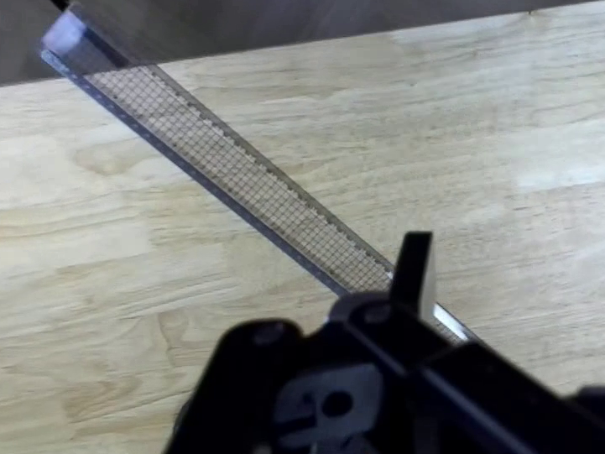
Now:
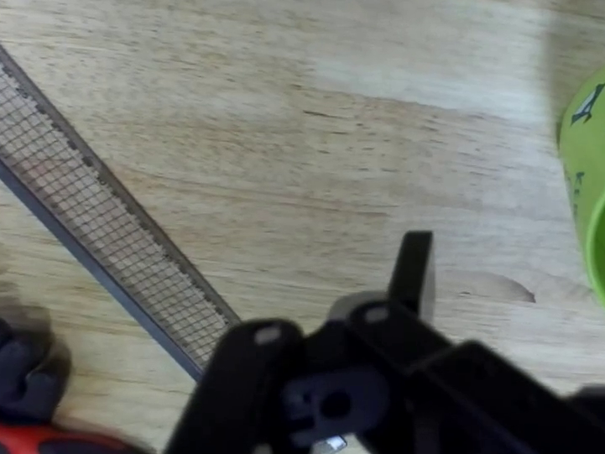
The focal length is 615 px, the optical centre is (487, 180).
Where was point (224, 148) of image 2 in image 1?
[473, 244]
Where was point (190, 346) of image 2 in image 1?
hidden
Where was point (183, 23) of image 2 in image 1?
[441, 181]
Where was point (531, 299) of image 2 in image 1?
out of view
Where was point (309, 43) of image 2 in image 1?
[511, 170]
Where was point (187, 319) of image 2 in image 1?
hidden
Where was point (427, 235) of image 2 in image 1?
on the gripper
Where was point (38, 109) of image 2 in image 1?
[366, 255]
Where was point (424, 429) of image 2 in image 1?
on the gripper
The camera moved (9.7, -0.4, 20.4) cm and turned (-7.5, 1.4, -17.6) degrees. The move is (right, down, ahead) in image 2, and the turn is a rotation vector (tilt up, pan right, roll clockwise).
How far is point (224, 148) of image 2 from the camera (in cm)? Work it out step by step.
Same point in image 1: (473, 244)
Lens distortion: small
Without the rotation = (473, 244) rotated by (7.5, -1.4, 17.6) degrees = (452, 155)
Parallax in x = 452 − 224 = 228 px
Pixels from centre = 452 − 487 = -35 px
Depth = (focal length × move right − pixels from centre × move ahead) ÷ parallax = (615 × 9.7 − (-35) × 20.4) ÷ 228 = (5965.5 − (-714)) ÷ 228 = 6679.5 ÷ 228 = 29.3 cm
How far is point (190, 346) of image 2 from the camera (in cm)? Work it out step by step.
Same point in image 1: hidden, so can't triangulate
Depth ≈ 34.7 cm
